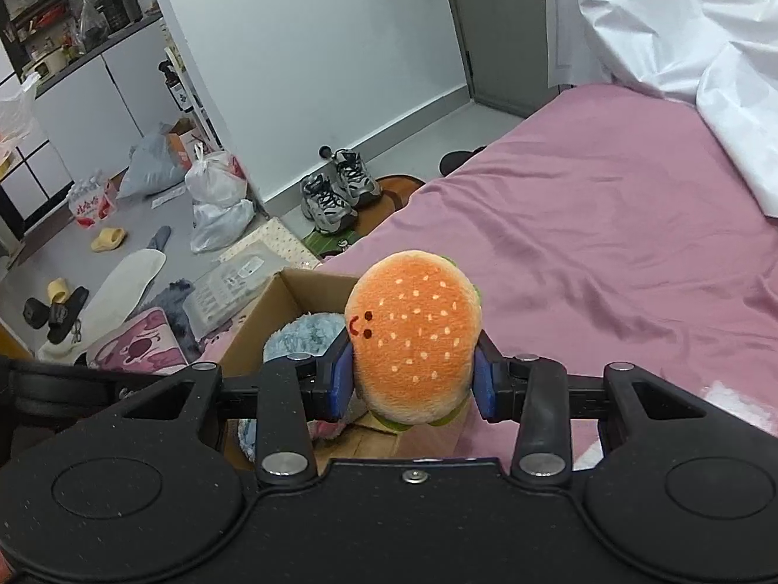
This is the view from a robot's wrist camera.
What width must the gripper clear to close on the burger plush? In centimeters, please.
3.7 cm
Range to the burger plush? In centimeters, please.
11.9 cm
